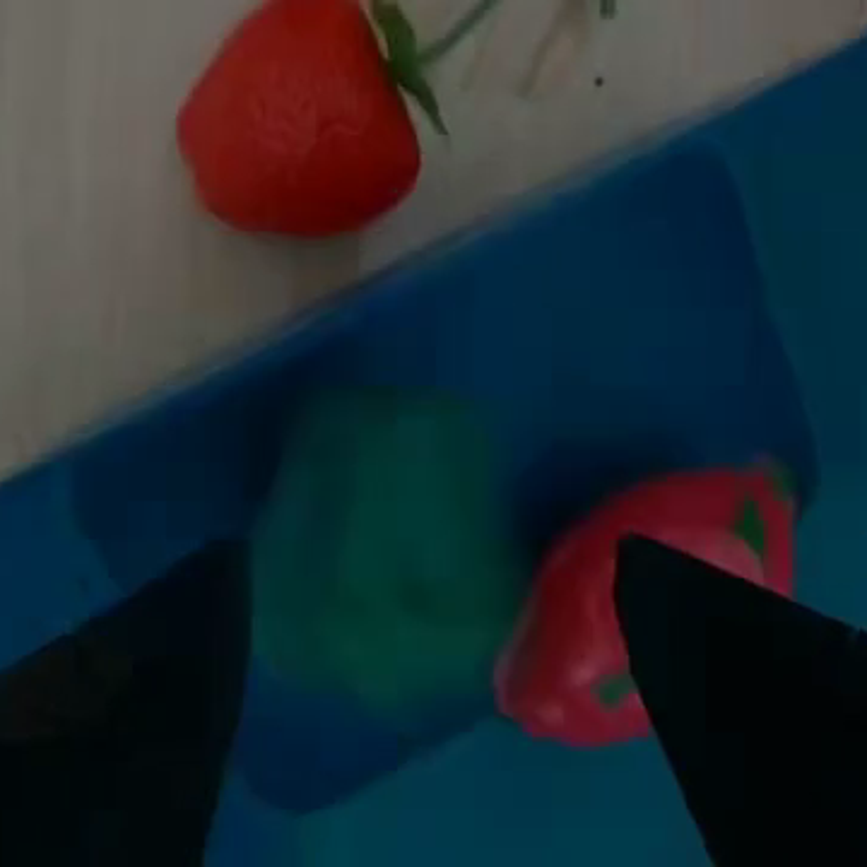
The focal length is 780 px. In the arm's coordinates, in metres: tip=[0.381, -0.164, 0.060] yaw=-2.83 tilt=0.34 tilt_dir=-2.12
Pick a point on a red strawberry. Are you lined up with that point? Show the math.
Red strawberry: at (299, 121)
Going straight down, the gripper lands at: (382, 532)
Error right in the image ~ -0.014 m
Error up in the image ~ 0.068 m
Image right, in the arm's axes = (cos(yaw), sin(yaw)) = (cos(-2.83), sin(-2.83)) = (-0.952, -0.307)
Image up, in the arm's axes = (-sin(yaw), cos(yaw)) = (0.307, -0.952)
Move = error right * image right + error up * image up = -0.014 * (-0.952, -0.307) + 0.068 * (0.307, -0.952) = (0.034, -0.060) m
Goal = tip + move = (0.381, -0.164) + (0.034, -0.060) = (0.415, -0.224) m
Distance to move = sqrt(0.034**2 + (-0.060)**2) = 0.069 m
Lined up (within 0.02 m)? 0.069 >= 0.02, so no
